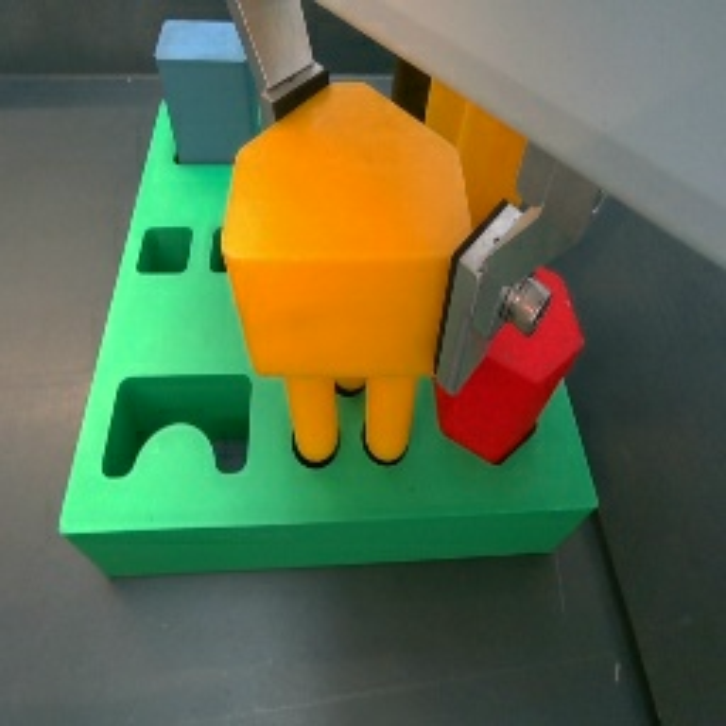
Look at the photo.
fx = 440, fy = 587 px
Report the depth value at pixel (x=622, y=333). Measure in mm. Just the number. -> 254
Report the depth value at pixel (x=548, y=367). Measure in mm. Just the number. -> 163
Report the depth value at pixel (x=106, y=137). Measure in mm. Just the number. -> 361
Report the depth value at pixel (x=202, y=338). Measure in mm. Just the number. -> 221
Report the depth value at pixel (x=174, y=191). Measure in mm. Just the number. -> 266
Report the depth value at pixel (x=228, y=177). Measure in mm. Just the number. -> 274
